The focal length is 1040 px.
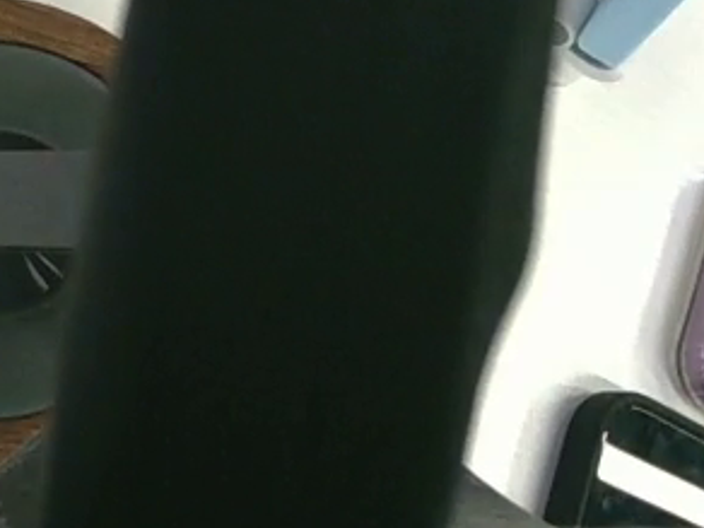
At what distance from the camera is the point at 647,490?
0.086m

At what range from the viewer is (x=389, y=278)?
0.056 m

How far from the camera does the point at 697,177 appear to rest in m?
0.313

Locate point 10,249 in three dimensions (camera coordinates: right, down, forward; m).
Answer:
(-0.056, -0.002, 0.165)

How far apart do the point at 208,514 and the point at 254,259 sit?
0.014 metres

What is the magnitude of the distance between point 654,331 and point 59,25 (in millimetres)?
179

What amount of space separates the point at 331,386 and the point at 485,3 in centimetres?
2.2

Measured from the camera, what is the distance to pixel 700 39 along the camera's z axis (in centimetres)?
32.2

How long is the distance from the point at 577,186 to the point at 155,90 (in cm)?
24.1

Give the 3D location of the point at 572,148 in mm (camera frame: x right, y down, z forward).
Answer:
(59, -32, 289)

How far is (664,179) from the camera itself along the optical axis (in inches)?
12.01

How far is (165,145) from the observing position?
0.057 m

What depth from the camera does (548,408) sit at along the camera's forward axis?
0.108 meters

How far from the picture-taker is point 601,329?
28.5 centimetres

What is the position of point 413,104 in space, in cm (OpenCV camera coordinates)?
(0.3, -0.9, 5.6)

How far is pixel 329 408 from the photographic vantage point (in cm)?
5.6

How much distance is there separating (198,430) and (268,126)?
17 mm

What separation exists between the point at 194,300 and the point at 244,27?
0.015 m
